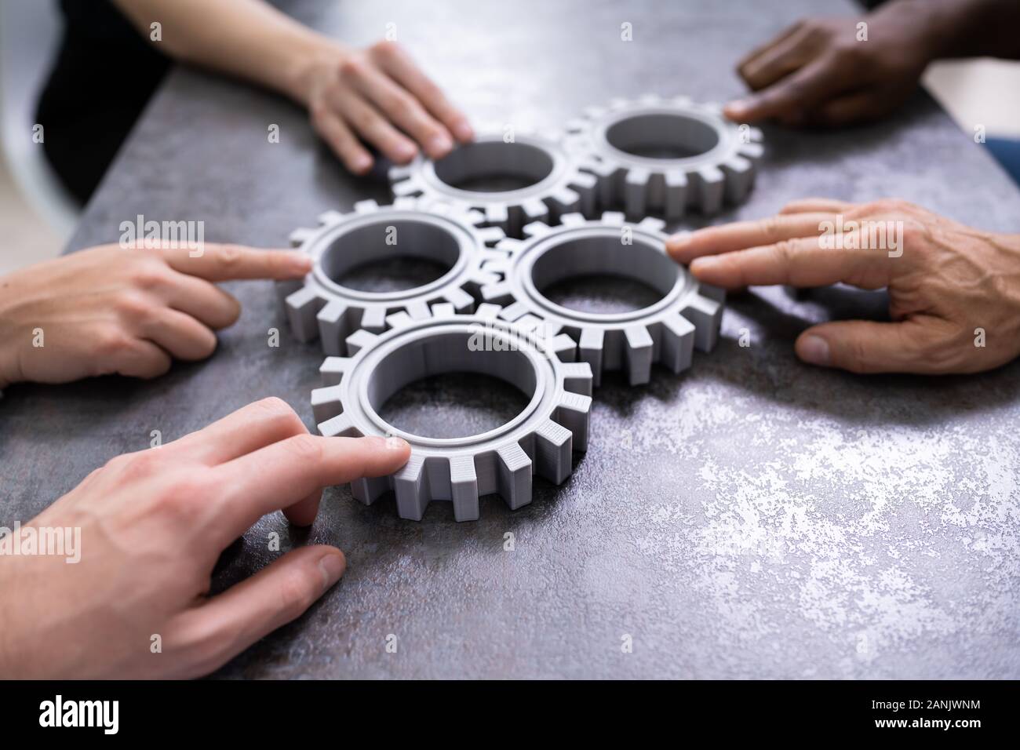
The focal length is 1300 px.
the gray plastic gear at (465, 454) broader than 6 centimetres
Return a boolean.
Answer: true
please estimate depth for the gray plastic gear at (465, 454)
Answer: roughly 50.0 centimetres
